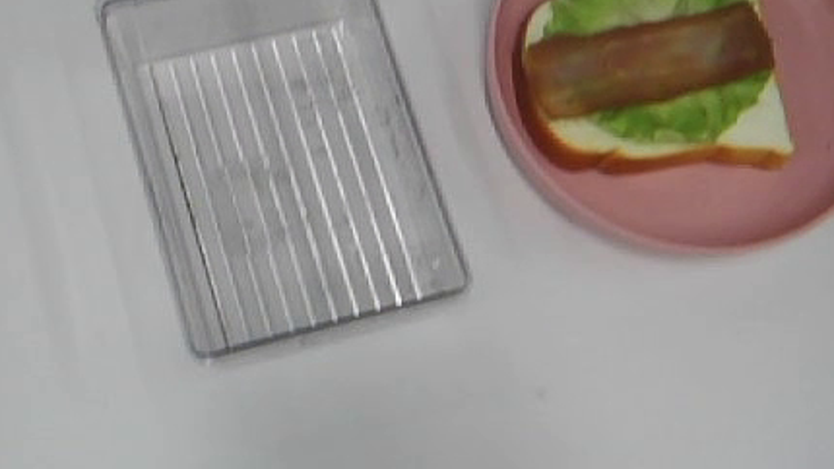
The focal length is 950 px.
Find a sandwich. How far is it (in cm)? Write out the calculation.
Location: (646, 59)
Edges: (519, 59), (773, 52)
Size in pixels = √((773 - 519)² + (59 - 52)²) = 254 px
Real size ≈ 12.9 cm
Distance = focal length · real size / size in pixels = 950 · 12.9 / 254 = 48.2 cm
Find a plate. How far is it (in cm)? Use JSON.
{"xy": [833, 53], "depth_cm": 51.3}
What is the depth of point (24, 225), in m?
0.477
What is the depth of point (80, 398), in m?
0.457
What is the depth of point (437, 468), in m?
0.458
